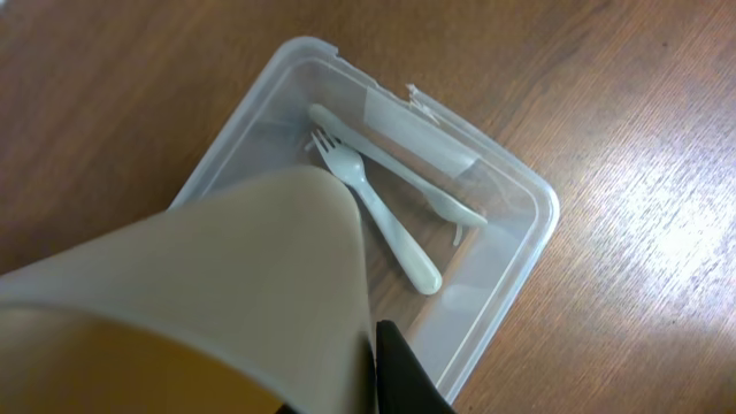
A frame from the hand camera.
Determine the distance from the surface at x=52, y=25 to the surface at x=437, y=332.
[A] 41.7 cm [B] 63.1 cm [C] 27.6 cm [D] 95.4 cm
A
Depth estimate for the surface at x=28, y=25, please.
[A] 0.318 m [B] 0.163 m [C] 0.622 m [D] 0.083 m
A
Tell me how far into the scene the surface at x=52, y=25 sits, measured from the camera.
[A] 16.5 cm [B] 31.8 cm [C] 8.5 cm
B
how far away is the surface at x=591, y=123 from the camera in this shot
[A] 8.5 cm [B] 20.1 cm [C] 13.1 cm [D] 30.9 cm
D
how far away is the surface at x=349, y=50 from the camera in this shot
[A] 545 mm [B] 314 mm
B
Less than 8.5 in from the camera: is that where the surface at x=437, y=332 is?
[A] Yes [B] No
B
